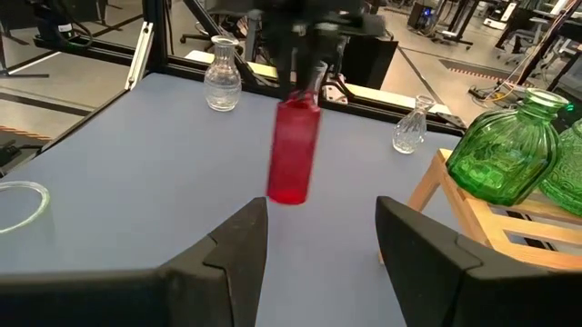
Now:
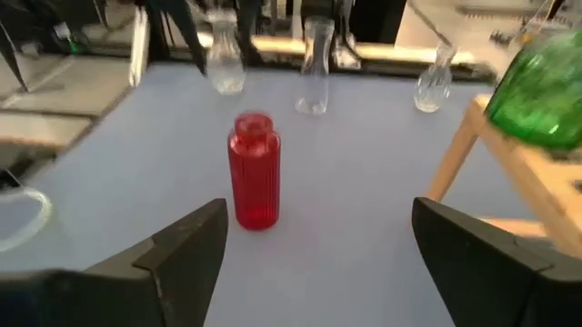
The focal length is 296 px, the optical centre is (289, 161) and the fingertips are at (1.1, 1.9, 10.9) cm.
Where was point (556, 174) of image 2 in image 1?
[494, 224]
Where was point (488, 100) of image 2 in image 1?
[449, 154]
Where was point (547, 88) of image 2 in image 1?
[494, 152]
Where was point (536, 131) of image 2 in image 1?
[484, 185]
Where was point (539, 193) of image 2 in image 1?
[480, 238]
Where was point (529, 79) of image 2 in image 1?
[481, 142]
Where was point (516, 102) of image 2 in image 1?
[470, 159]
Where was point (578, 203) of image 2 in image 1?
[509, 249]
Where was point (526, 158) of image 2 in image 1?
[473, 208]
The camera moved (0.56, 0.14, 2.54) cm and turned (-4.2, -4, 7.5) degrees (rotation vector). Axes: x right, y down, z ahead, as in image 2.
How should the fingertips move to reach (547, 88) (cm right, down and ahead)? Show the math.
Match in image 1: (494, 152)
Lens distortion: small
Without the rotation = (494, 152) rotated by (4.2, 4, -7.5) degrees = (523, 99)
Parallax in x = 523 - 547 = -24 px
Pixels from centre = 523 - 289 = 234 px
Depth = (focal length · move right - pixels from centre · move ahead) / parallax = (296 · 0.56 - 234 · 2.54) / (-24) = (165.76 - 594.36) / (-24) = -428.6 / (-24) = 17.9 cm
Right of the camera ≈ 15.8 cm
Down from the camera ≈ -4.4 cm
From the fingertips = (right, down, depth) - fingertips = (15.8, -4.4, 17.9) - (1.1, 1.9, 10.9) = (14.7, -6.3, 7.0) cm
Between the fingers? no
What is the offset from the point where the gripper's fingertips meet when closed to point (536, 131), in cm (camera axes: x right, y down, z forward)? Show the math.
Match in image 1: (484, 185)
Lens distortion: small
Without the rotation = (484, 185) rotated by (4.2, 4, -7.5) degrees = (515, 136)
Parallax in x = 515 - 536 = -21 px
Pixels from centre = 515 - 289 = 226 px
Depth = (focal length · move right - pixels from centre · move ahead) / parallax = (296 · 0.56 - 226 · 2.54) / (-21) = (165.76 - 574.04) / (-21) = -408.28 / (-21) = 19.4 cm
Right of the camera ≈ 16.4 cm
Down from the camera ≈ -2.0 cm
From the fingertips = (right, down, depth) - fingertips = (16.4, -2.0, 19.4) - (1.1, 1.9, 10.9) = (15.3, -3.9, 8.5) cm
Between the fingers? no
